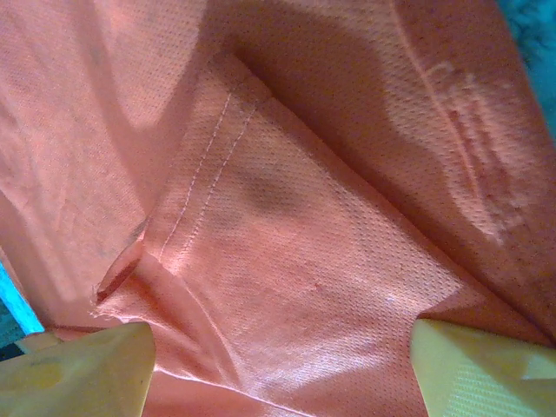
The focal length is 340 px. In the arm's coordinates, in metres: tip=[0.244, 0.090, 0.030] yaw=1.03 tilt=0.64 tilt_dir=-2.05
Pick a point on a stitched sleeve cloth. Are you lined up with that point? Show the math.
Stitched sleeve cloth: at (287, 252)
Going straight down, the gripper lands at: (312, 306)
Offset right in the picture ≈ -0.009 m
Offset up in the picture ≈ 0.017 m
Picture right, in the arm's axes = (cos(yaw), sin(yaw)) = (cos(1.03), sin(1.03)) = (0.515, 0.857)
Picture up, in the arm's axes = (-sin(yaw), cos(yaw)) = (-0.857, 0.515)
Move = offset right * picture right + offset up * picture up = -0.009 * (0.515, 0.857) + 0.017 * (-0.857, 0.515) = (-0.019, 0.001) m
Target = tip + move = (0.244, 0.090) + (-0.019, 0.001) = (0.225, 0.091) m
Length of the move = sqrt((-0.019)^2 + 0.001^2) = 0.019 m
Lined up (within 0.02 m)? 0.019 < 0.02, so yes
